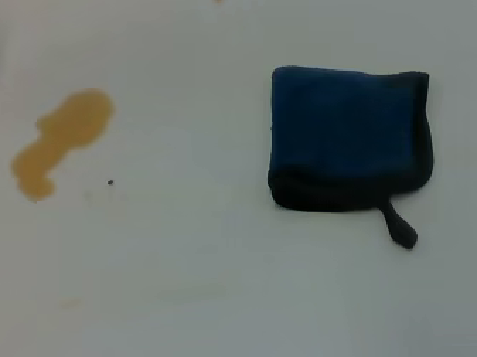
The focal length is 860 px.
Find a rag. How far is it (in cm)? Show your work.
Pixel: (347, 136)
Opposite edges: (270, 153), (432, 162)
Apparent span = √((432 − 270)² + (162 − 153)²) = 162 px
Actual span ≈ 10.9 cm
Depth = focal length × actual span ÷ apparent span = 860 × 10.9 ÷ 162 = 57.9 cm
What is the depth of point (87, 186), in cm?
59.5
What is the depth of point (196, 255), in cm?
55.9
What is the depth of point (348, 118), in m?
0.595
